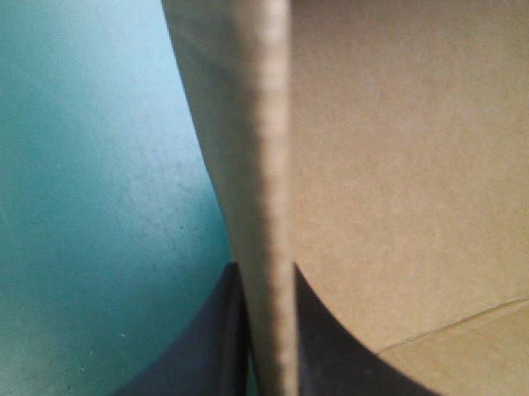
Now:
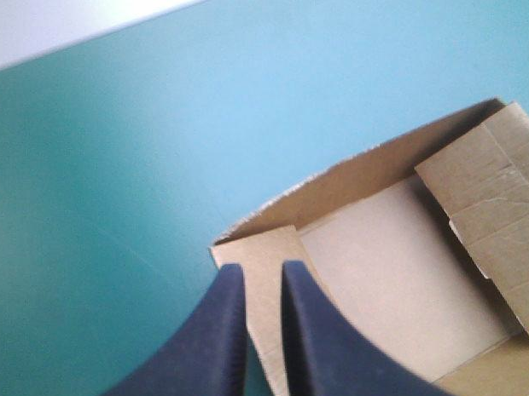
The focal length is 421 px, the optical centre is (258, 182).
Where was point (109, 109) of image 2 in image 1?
out of view
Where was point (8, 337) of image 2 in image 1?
out of view
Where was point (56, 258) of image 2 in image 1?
out of view
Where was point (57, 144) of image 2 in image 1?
out of view
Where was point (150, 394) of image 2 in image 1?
on the gripper
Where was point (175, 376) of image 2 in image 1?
on the gripper
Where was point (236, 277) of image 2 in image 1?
on the gripper
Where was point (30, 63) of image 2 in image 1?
out of view
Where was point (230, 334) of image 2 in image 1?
on the gripper
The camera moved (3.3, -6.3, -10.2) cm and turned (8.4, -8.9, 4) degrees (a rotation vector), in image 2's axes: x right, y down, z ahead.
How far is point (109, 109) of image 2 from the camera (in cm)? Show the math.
Same point in image 1: out of view, so can't triangulate
Depth by eye ≈ 47.0 cm
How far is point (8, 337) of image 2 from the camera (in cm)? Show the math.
Same point in image 1: out of view, so can't triangulate
Depth by eye ≈ 39.2 cm
